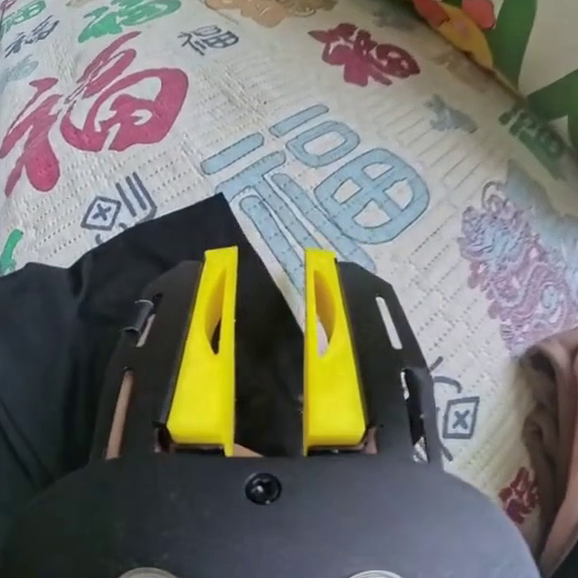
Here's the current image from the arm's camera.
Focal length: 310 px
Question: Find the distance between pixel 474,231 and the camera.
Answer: 11.8 inches

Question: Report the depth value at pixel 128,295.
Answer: 9.7 inches

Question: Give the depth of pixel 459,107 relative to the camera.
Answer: 14.2 inches

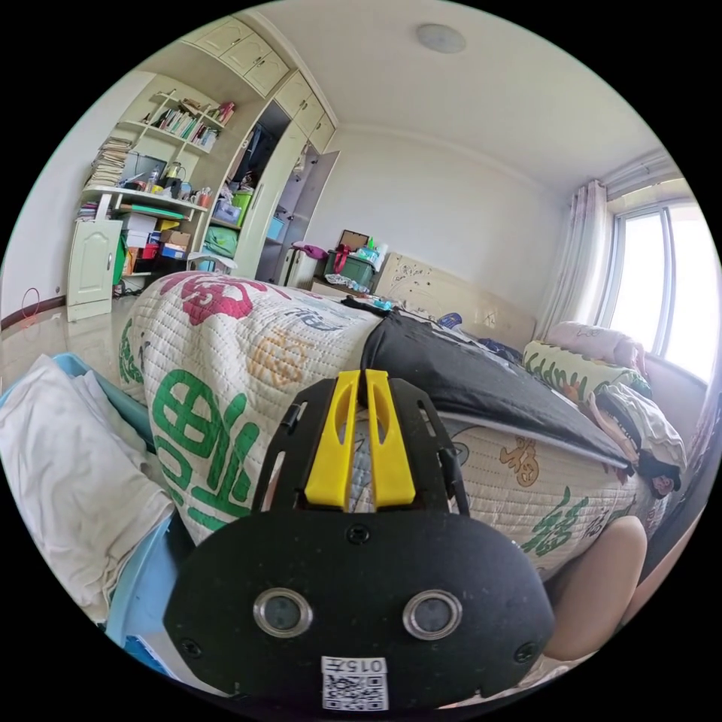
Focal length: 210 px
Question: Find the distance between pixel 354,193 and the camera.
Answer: 104.4 inches

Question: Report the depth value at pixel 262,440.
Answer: 8.3 inches

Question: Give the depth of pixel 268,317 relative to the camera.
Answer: 12.0 inches

